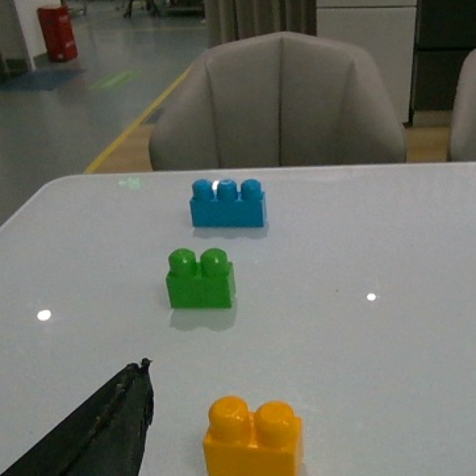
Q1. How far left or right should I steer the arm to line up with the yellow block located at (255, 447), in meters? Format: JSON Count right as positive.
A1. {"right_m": -0.04}

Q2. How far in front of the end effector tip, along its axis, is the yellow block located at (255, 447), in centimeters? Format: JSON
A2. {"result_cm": 16}

